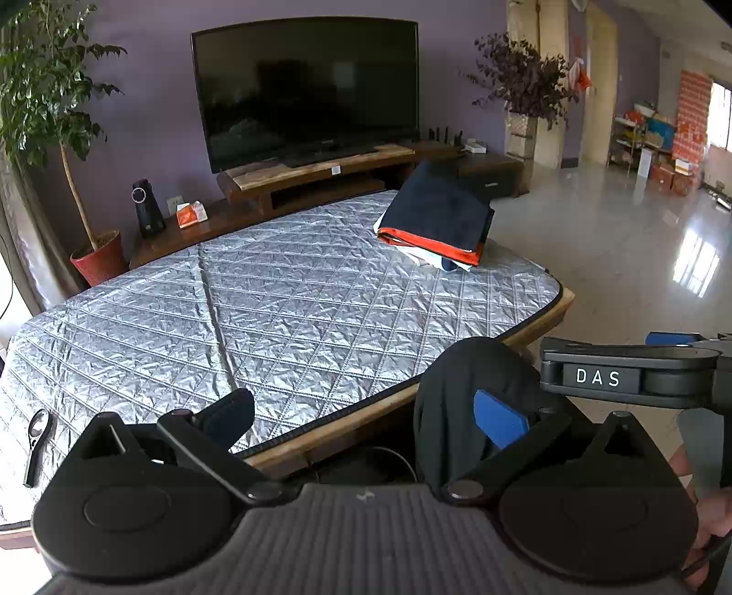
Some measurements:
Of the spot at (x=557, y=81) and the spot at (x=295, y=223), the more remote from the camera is the spot at (x=557, y=81).
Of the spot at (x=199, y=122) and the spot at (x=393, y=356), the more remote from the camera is the spot at (x=199, y=122).
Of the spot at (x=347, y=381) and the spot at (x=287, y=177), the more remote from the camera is the spot at (x=287, y=177).
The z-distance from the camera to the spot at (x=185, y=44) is 102 centimetres.
